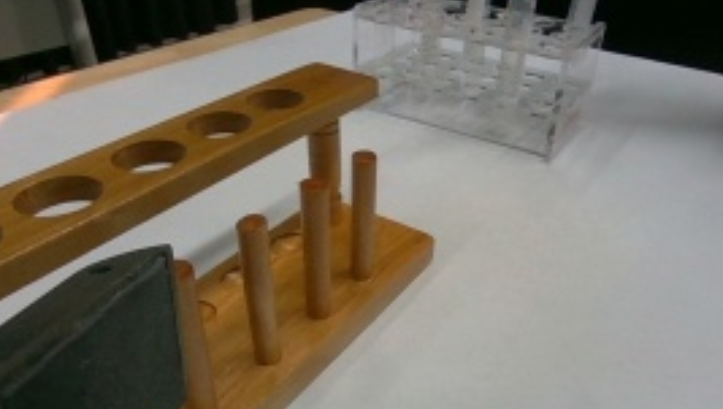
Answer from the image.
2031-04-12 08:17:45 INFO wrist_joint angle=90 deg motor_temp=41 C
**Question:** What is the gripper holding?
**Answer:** It doesn't appear to be holding anything, though its dark finger is close to the wooden rack's pegs.

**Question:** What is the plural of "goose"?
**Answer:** Geese

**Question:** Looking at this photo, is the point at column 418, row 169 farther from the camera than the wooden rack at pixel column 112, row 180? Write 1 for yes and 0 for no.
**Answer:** 1

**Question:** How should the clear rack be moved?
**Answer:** Keep it level and move it slowly so the tubes in it don't tip or fall out.

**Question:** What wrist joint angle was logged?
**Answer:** 90 degrees

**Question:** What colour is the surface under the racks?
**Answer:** White

